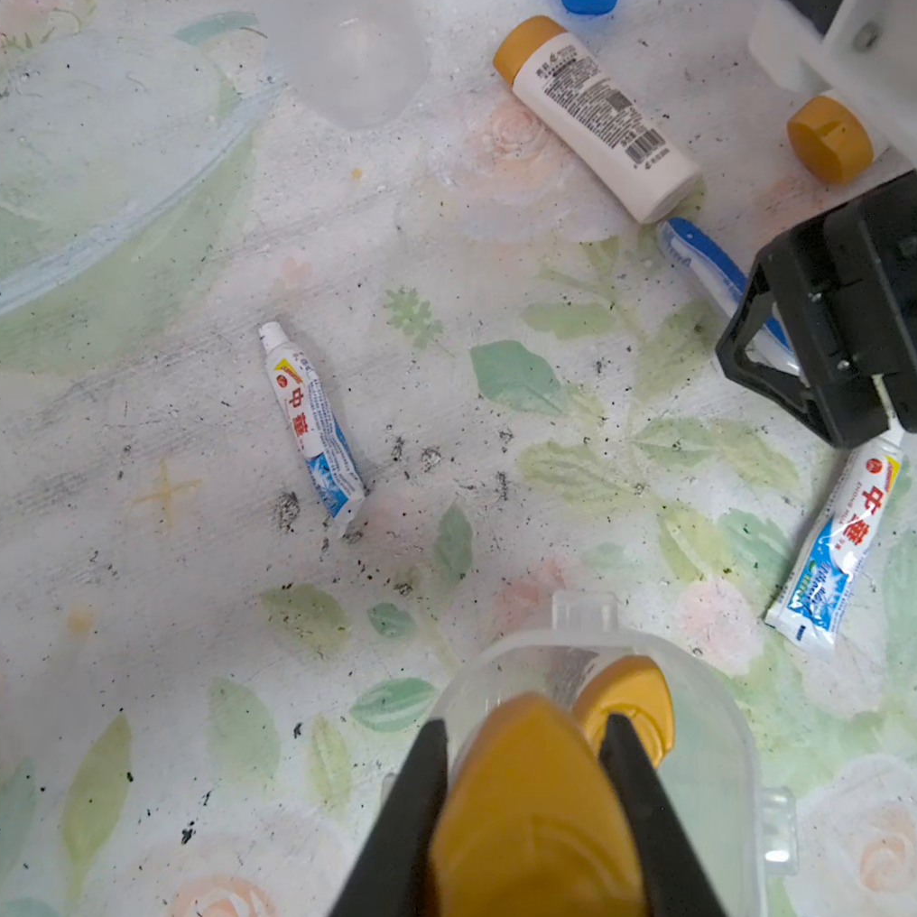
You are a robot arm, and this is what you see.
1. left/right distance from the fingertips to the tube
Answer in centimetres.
9.9 cm left
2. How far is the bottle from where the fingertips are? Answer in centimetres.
around 2.9 cm
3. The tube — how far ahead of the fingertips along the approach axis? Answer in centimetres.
around 18.1 cm
